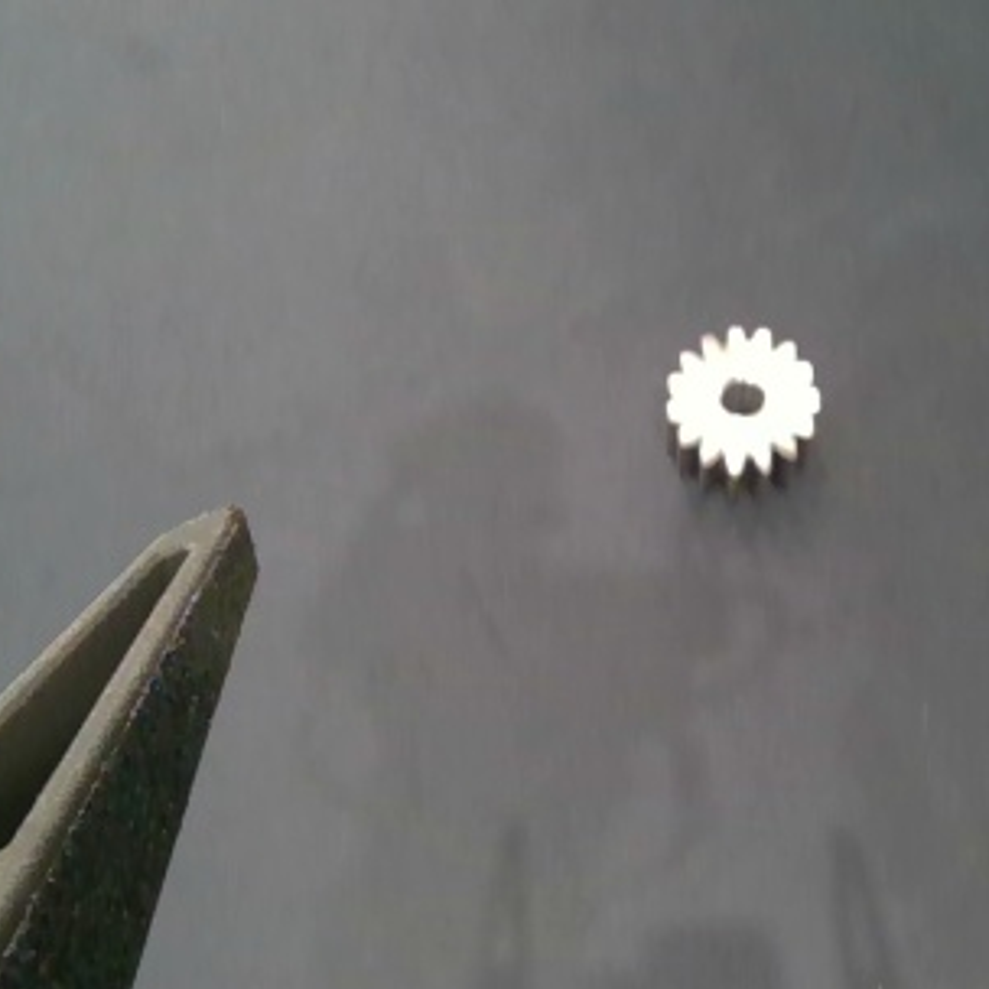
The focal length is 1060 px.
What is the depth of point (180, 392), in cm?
39.7
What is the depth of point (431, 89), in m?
0.431
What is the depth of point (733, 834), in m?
0.338
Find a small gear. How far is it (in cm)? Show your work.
Pixel: (746, 401)
Endpoints: (671, 426), (811, 385)
Size in pixels = sqrt((811 - 671)^2 + (426 - 385)^2) = 146 px
Physical size: about 4.9 cm
Distance from the camera = focal length * physical size / size in pixels = 1060 * 4.9 / 146 = 35.6 cm
